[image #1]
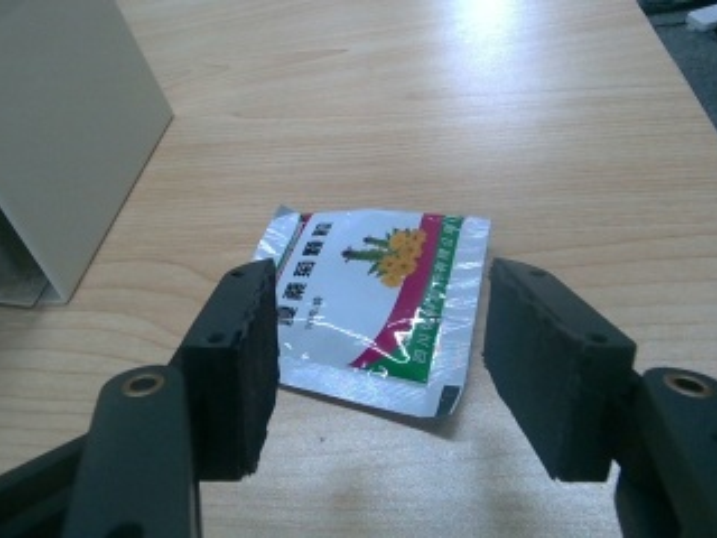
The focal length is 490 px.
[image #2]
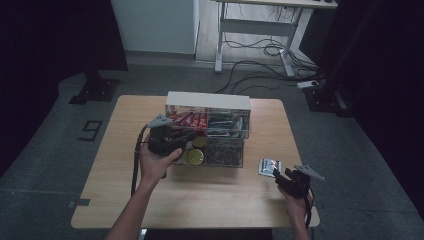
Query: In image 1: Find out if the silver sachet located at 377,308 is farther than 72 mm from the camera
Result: yep
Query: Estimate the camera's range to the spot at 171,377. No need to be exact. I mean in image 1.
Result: Roughly 67 mm from the viewpoint.
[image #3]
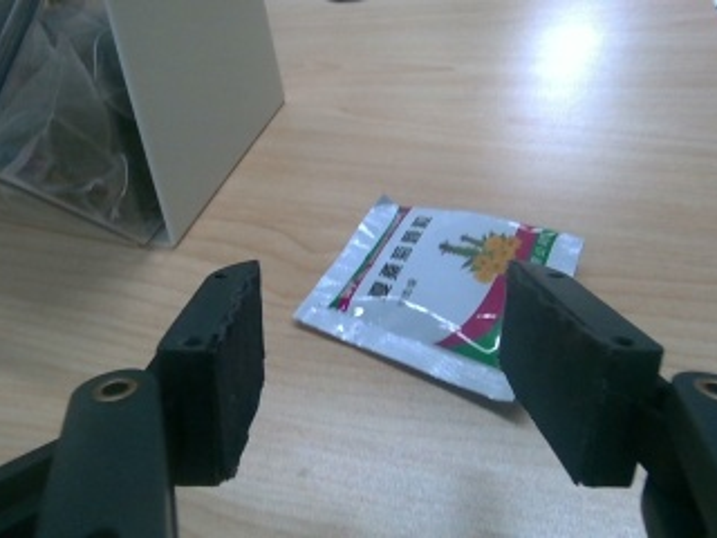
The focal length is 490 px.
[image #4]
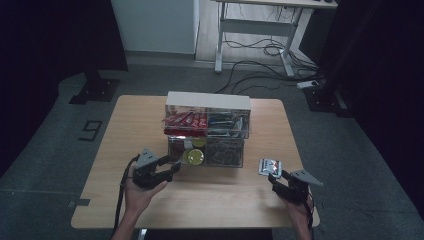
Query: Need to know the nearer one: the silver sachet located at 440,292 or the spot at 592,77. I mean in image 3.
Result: Going with the silver sachet located at 440,292.
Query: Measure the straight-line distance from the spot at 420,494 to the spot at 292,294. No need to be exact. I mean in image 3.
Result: Just about 86 mm.
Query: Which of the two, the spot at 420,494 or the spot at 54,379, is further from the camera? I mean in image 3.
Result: The spot at 54,379 is more distant.
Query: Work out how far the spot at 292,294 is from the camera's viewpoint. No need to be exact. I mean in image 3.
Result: Roughly 190 mm from the viewpoint.
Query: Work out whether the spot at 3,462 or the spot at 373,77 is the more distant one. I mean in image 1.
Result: It would be the spot at 373,77.
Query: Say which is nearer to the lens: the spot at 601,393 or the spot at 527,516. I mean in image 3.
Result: Should be the spot at 601,393.
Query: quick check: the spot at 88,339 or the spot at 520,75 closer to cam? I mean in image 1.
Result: The spot at 88,339.
